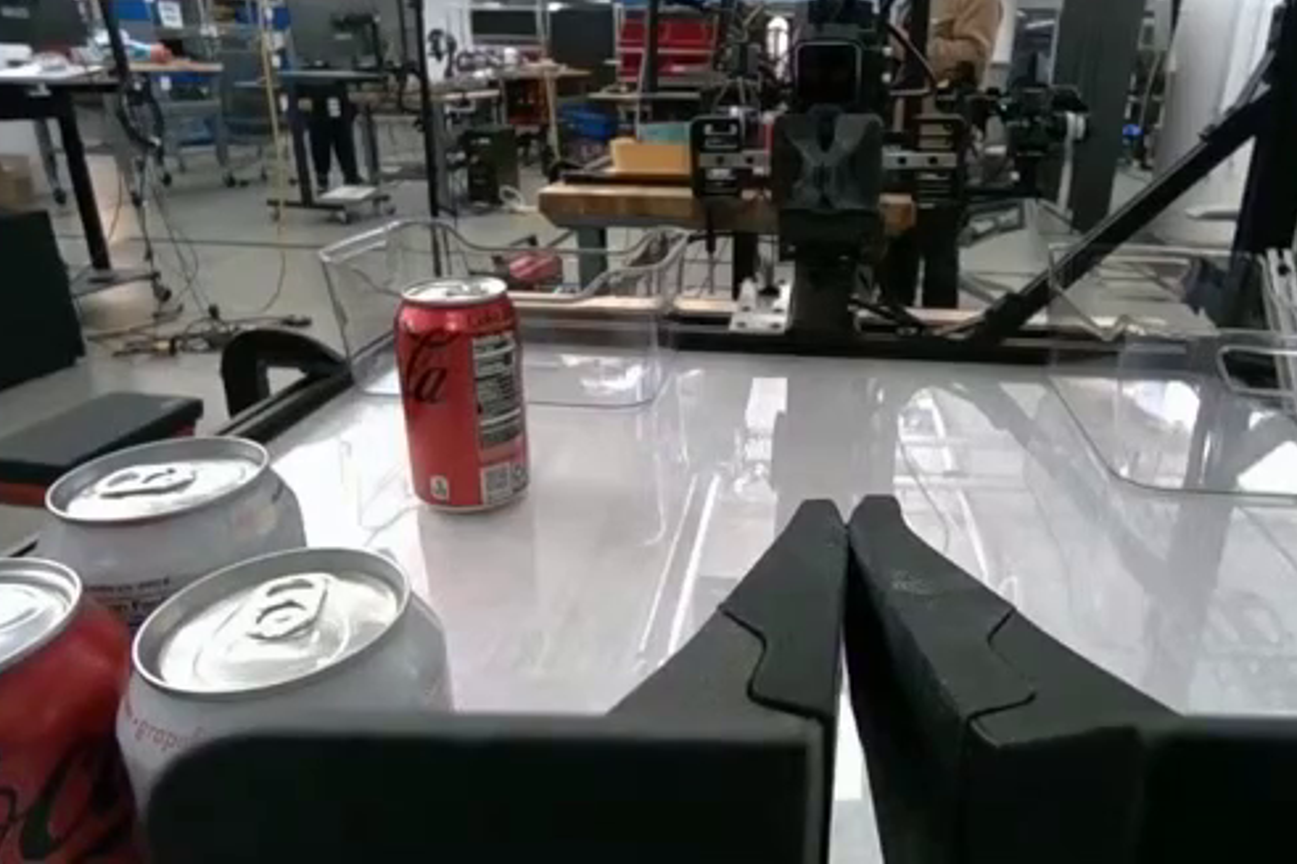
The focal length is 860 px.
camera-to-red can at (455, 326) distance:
44.2cm
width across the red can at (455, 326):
6.1cm
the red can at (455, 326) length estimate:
12.5cm
